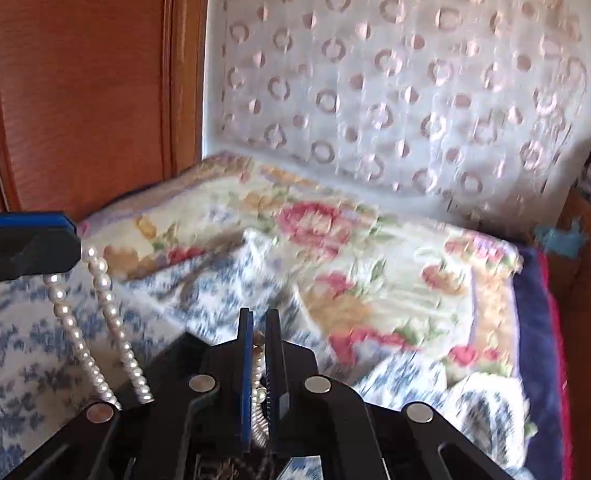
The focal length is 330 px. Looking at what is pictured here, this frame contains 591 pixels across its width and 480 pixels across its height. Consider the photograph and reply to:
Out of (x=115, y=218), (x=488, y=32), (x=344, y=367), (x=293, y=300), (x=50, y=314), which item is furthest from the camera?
(x=488, y=32)

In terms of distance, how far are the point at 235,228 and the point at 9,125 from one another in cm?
76.2

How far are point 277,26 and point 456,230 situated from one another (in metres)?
1.550

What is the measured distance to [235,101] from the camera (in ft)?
6.726

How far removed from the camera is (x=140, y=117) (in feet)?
3.455

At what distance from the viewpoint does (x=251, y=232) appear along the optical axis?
95.5cm

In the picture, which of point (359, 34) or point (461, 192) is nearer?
point (359, 34)

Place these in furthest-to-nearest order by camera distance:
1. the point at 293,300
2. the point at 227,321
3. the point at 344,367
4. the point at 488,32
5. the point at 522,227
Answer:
1. the point at 522,227
2. the point at 488,32
3. the point at 293,300
4. the point at 227,321
5. the point at 344,367

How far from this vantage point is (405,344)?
0.694 m

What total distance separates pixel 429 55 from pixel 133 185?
1626mm

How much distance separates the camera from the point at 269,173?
4.416 feet

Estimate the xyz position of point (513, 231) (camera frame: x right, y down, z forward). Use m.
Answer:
(1.334, -0.050, 1.670)

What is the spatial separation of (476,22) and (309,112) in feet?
3.879

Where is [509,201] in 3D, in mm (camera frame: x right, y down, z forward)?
(1273, -223, 1627)

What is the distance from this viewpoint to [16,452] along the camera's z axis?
15.5 centimetres

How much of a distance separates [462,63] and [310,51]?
0.891 meters

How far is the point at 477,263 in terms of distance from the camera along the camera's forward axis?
3.343ft

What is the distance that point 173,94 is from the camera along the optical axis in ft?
3.780

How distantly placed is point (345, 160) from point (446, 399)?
1651 millimetres

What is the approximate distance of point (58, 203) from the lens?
0.831 metres

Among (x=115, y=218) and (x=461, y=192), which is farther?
(x=461, y=192)

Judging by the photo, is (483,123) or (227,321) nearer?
(227,321)

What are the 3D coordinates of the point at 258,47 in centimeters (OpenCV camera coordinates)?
(-20.8, -122.0, 180.6)
